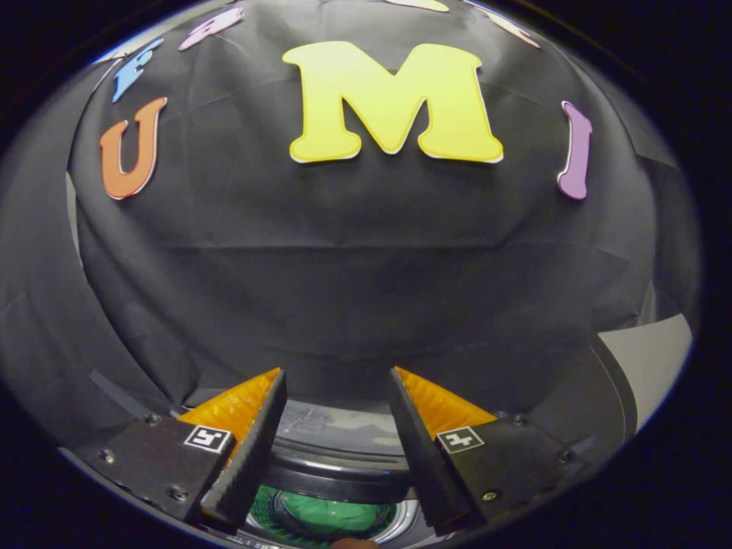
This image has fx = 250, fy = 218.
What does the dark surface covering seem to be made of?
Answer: It seems to be made of creased black fabric.
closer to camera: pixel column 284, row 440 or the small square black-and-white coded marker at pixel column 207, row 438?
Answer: the small square black-and-white coded marker at pixel column 207, row 438
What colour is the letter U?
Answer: Orange
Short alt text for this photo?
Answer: Gripper facing colourful letters on black cloth
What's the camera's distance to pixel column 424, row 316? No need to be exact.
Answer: 536 mm
